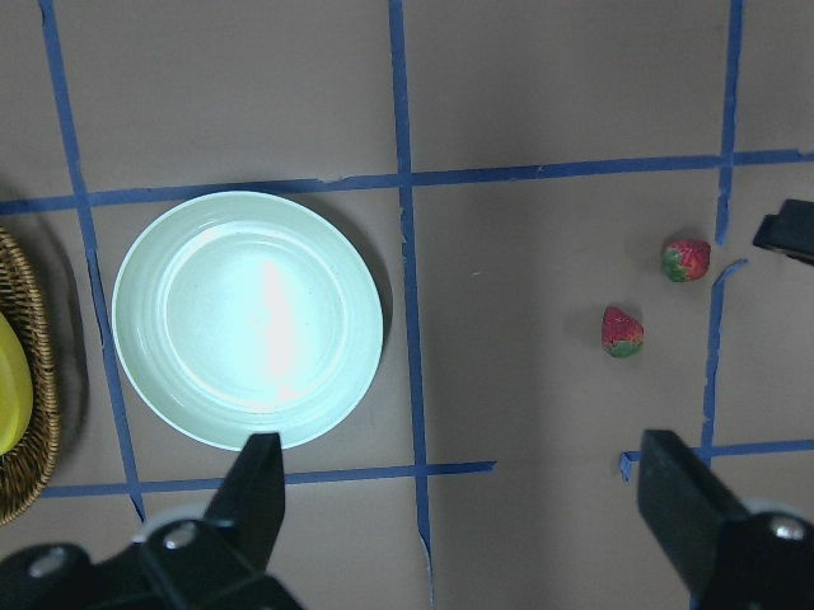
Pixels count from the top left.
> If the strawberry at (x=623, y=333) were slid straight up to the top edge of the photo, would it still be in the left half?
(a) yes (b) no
b
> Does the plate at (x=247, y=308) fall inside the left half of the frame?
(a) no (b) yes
b
